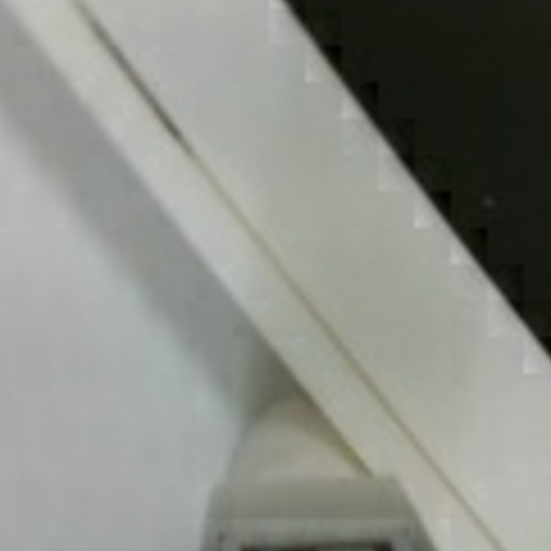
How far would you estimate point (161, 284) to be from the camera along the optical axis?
151 millimetres

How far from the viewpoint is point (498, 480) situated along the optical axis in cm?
12.8

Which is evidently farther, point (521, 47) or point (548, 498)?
point (521, 47)

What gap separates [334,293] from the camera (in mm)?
125

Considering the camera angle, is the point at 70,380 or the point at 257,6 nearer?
the point at 257,6

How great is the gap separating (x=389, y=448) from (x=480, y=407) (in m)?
0.017

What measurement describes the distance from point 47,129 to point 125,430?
0.127ft

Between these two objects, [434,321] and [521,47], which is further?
[521,47]

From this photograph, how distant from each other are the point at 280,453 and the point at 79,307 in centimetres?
4.7

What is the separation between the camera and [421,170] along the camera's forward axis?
0.152m

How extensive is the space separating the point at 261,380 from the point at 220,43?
47 millimetres

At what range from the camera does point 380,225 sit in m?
0.124

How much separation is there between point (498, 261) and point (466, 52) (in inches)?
1.02

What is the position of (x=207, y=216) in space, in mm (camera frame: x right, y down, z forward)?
(-12, -6, 123)

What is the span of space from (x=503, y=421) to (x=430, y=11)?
0.167ft

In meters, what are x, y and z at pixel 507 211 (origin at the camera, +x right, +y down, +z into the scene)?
(0.049, -0.008, 0.153)

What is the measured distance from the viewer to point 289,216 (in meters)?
0.124

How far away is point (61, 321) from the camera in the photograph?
0.495 feet

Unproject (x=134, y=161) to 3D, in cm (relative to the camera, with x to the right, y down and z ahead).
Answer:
(-2.4, -1.1, 12.2)

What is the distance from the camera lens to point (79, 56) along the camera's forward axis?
121 mm

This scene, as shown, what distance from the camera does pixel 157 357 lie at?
0.152 metres
